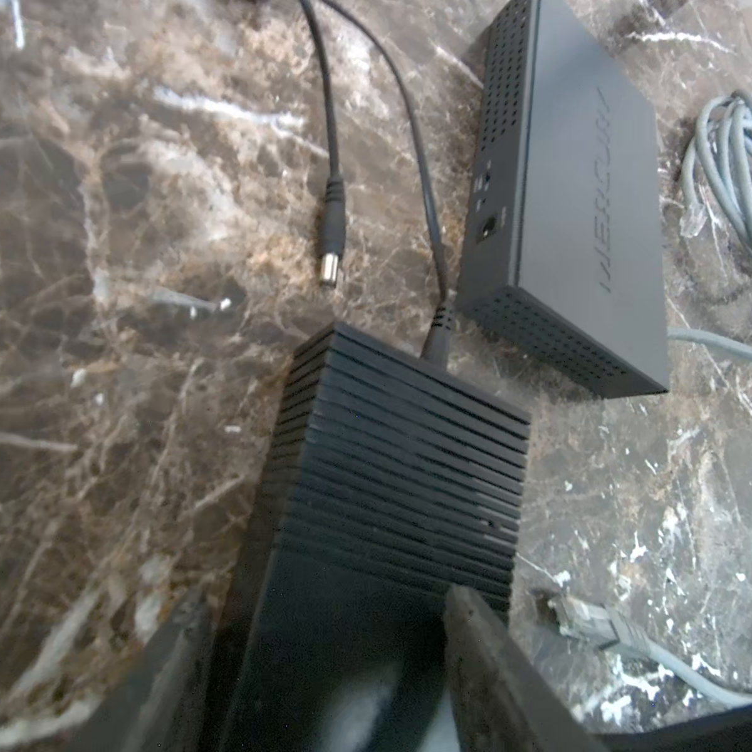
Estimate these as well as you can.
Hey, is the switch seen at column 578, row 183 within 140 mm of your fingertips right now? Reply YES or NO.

NO

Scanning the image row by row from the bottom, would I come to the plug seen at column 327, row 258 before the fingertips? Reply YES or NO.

NO

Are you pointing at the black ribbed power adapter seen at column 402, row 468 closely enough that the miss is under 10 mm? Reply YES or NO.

NO

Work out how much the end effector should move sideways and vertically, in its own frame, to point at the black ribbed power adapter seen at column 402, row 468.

Right: 18 mm, then up: 26 mm

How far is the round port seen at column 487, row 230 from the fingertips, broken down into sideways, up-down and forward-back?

Right: 63 mm, then up: 62 mm, then forward: 105 mm

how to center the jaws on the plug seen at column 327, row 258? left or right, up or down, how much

Right: 2 mm, then up: 59 mm

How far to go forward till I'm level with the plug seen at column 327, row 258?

72 mm

